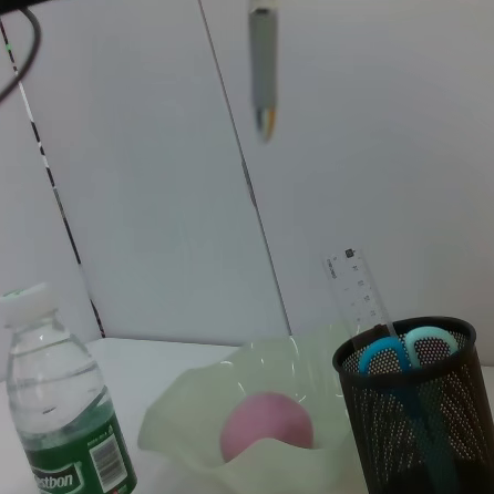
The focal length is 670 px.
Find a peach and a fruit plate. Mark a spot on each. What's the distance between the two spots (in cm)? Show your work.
Peach: pixel (265, 430), depth ~ 46.1 cm
Fruit plate: pixel (185, 441), depth ~ 50.1 cm
Gap in the image plane ~ 6.6 cm
Depth gap = 50.1 - 46.1 = 4.0 cm
Distance = sqrt(gap in the image plane**2 + depth gap**2) = sqrt(6.6**2 + 4.0**2) = 7.7 cm
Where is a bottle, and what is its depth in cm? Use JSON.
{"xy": [58, 413], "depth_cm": 42.4}
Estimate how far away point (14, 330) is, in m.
0.428
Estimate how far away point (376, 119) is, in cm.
57.0
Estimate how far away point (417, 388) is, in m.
0.352
